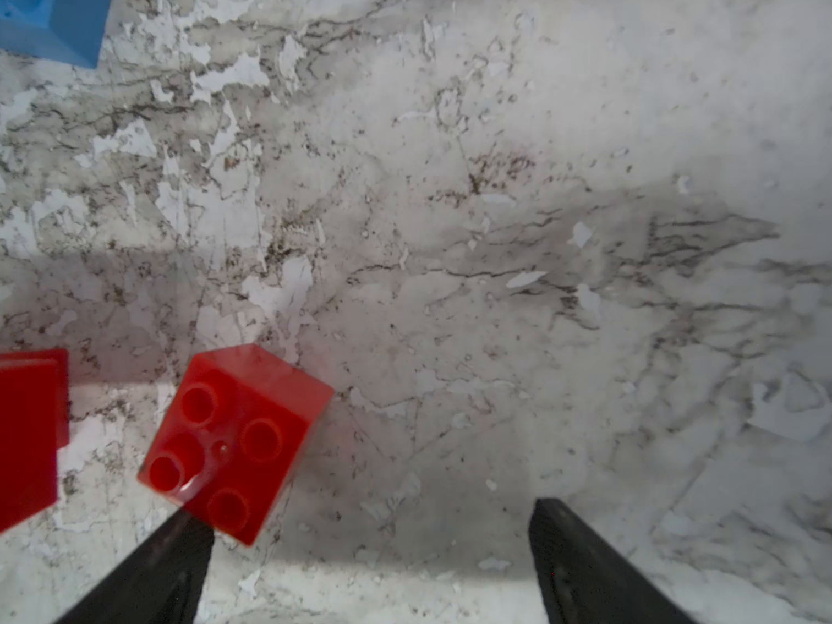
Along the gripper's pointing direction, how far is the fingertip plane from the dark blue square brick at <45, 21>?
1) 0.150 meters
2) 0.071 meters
2) 0.071 meters

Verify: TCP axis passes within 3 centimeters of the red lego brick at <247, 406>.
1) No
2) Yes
1) No

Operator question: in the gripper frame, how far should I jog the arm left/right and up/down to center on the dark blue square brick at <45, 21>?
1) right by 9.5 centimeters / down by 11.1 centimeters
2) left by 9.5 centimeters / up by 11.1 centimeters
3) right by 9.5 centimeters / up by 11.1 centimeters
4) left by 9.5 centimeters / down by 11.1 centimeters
2) left by 9.5 centimeters / up by 11.1 centimeters

